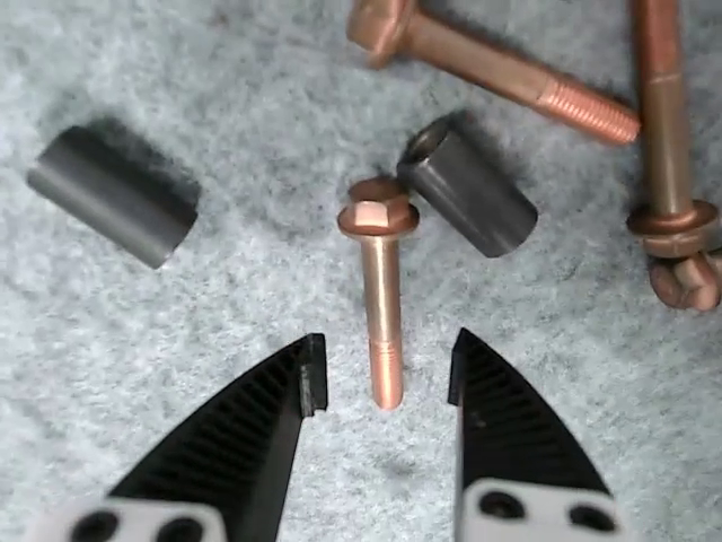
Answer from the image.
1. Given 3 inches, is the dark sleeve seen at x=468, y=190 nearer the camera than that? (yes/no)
no
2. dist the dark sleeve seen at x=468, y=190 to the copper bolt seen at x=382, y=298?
about 1.4 inches
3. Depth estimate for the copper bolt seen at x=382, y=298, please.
about 5.3 inches
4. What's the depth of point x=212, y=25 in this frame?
about 4.4 inches
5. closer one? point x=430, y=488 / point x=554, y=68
point x=554, y=68
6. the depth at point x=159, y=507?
about 2.9 inches
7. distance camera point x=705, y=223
about 5.0 inches
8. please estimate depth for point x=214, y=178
about 5.0 inches
